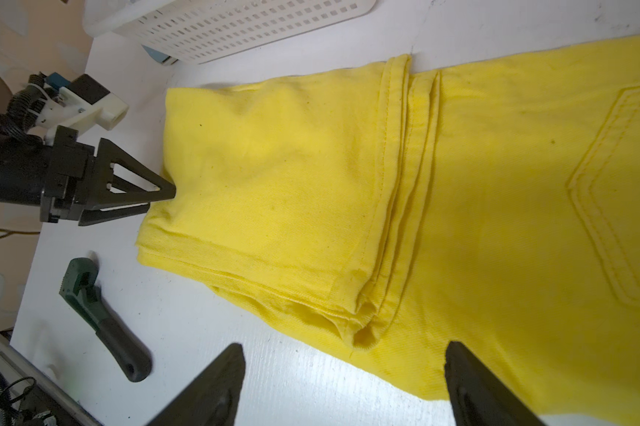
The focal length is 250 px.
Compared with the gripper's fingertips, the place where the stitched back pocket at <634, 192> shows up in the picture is higher.
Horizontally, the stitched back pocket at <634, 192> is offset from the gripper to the right.
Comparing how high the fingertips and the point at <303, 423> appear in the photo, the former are higher.
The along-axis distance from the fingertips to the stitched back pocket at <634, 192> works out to 2.7 in.
